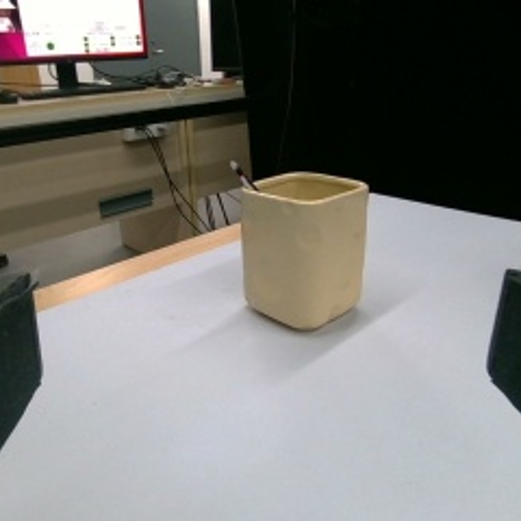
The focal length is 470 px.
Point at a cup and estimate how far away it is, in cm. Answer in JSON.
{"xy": [305, 248], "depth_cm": 34.2}
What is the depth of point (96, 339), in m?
0.389
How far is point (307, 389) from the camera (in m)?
0.313
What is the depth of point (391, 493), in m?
0.235
